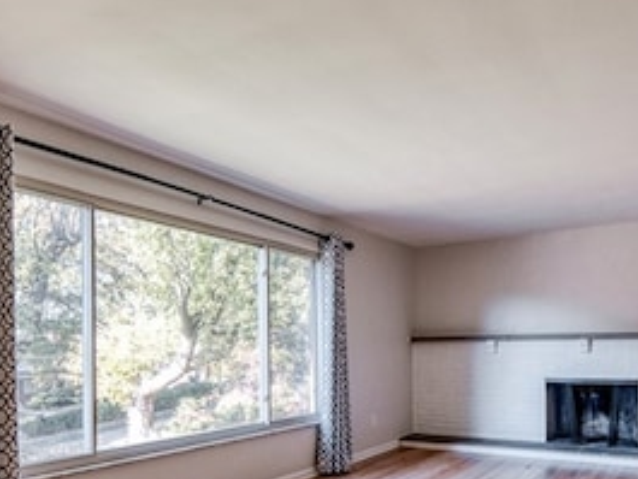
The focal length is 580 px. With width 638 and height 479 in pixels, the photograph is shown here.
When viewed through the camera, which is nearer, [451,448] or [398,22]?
[398,22]

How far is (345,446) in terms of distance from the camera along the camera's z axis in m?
4.90

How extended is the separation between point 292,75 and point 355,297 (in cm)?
328

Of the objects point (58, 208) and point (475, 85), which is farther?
point (58, 208)

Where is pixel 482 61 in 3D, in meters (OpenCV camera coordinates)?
(0.71, -0.73, 2.54)

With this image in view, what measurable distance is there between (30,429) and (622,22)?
328cm

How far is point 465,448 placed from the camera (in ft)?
18.6

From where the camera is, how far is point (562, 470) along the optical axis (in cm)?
469

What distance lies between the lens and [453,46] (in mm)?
2435

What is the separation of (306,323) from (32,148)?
2.71 meters

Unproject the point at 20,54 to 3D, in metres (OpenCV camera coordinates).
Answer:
(-1.20, -0.72, 2.62)

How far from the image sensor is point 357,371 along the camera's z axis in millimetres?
5568

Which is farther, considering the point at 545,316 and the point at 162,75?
the point at 545,316

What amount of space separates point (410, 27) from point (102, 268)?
7.33 feet

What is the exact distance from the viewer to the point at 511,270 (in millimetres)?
6186

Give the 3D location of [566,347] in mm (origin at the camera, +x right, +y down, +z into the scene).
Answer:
(2579, 1147, 5638)

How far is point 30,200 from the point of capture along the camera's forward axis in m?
3.25

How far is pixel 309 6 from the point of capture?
2.19 m

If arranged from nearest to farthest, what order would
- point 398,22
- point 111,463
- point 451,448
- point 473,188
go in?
point 398,22 → point 111,463 → point 473,188 → point 451,448

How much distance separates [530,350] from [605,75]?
12.7 ft

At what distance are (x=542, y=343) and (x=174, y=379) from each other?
12.6 feet

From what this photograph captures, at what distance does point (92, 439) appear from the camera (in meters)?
3.25

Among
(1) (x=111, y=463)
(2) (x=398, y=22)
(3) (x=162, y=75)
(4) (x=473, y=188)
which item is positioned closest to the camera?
(2) (x=398, y=22)
